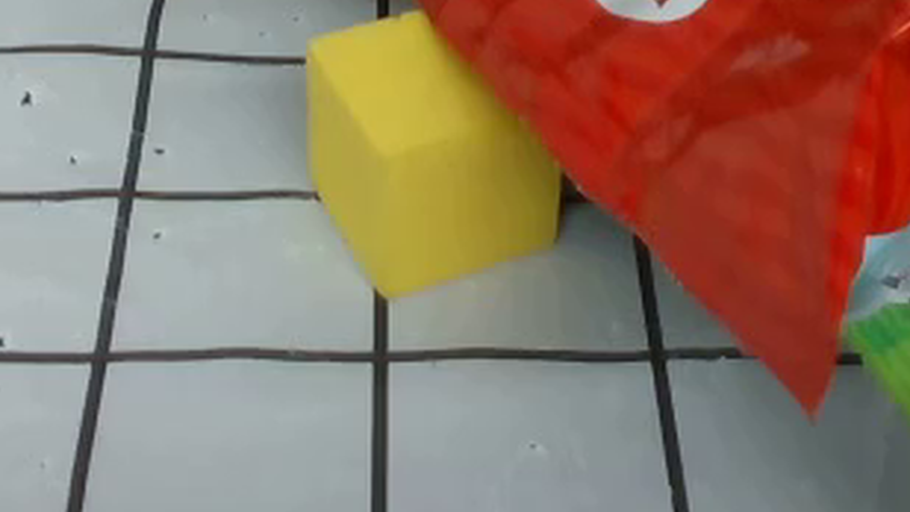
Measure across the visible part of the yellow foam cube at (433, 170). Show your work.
Real span: about 5.0 cm
Opposite edges: (383, 18), (467, 272)
Apparent span = sqrt((467 - 383)^2 + (272 - 18)^2) = 268 px
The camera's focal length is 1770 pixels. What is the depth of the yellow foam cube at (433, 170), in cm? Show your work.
Depth = focal length * real span / apparent span = 1770 * 5.0 / 268 = 33.0 cm
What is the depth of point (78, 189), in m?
0.35
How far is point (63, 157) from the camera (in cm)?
36.0
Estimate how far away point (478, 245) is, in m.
0.33
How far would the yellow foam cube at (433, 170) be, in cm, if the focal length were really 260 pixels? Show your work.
Depth = focal length * real span / apparent span = 260 * 5.0 / 268 = 4.9 cm
